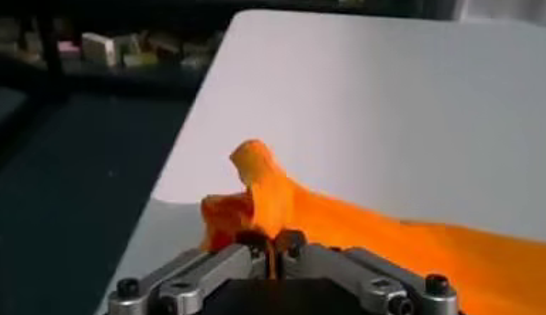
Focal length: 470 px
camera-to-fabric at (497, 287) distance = 27.6 cm
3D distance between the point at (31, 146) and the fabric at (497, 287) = 166.6 cm
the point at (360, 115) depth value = 42.3 cm
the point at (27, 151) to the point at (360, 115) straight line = 150.0 cm
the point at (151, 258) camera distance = 28.5 cm
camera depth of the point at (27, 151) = 159.0 cm
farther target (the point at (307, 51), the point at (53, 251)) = the point at (53, 251)
